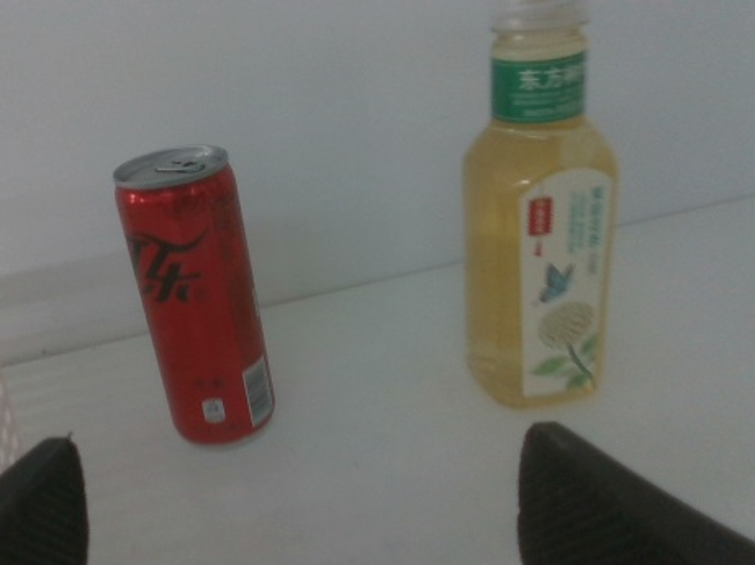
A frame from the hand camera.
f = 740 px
[request] Do you disagree or agree: the gripper isn't to the left of the yellow tea bottle located at (539, 161) in the wrist camera image.
[reply] disagree
[request] Should the gripper head right in the camera's view if it wants to get sideways closer to the yellow tea bottle located at (539, 161)?
[reply] yes
